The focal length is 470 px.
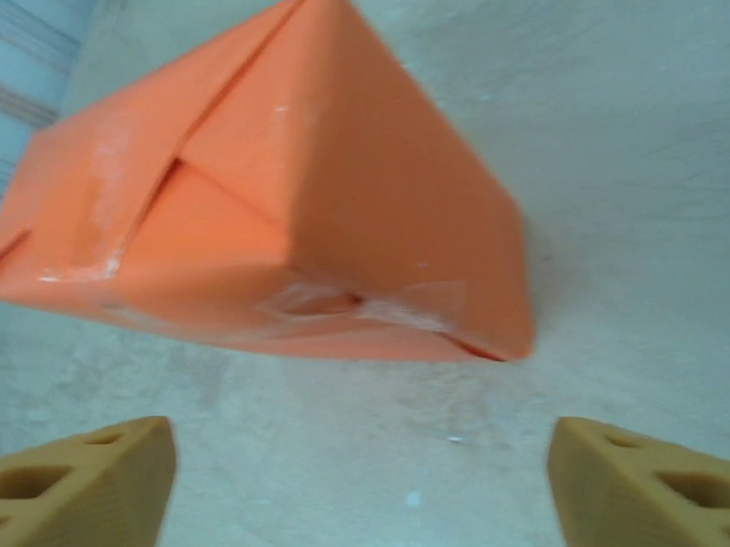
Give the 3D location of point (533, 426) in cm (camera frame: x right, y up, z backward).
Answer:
(7.0, -6.4, -19.6)

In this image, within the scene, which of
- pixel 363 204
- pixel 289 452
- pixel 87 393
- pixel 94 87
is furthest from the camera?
pixel 94 87

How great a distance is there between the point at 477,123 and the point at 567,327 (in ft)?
0.38

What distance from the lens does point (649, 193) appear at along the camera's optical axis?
19.3 cm

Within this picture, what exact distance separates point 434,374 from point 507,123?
13.1cm

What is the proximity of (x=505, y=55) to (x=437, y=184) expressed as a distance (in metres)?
0.16

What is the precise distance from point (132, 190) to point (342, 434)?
17.3 centimetres

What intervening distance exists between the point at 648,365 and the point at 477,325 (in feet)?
0.26

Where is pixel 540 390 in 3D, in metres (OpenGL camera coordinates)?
(0.074, -0.049, -0.198)

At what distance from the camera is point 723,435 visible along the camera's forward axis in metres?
0.16

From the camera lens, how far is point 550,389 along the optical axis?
19.6 centimetres

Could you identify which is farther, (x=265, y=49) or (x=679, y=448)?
(x=265, y=49)

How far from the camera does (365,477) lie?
0.763 feet

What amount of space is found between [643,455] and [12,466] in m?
0.10

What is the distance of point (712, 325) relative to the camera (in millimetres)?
172

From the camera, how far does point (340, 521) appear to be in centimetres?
23.5

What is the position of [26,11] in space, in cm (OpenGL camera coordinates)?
(-42.9, 33.3, -58.3)

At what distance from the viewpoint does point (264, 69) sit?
0.10 metres

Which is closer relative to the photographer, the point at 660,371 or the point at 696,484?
the point at 696,484

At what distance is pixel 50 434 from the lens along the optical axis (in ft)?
1.35

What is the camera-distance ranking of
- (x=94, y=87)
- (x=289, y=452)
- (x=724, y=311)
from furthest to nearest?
(x=94, y=87), (x=289, y=452), (x=724, y=311)

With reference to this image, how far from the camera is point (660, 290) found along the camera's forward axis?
183 millimetres
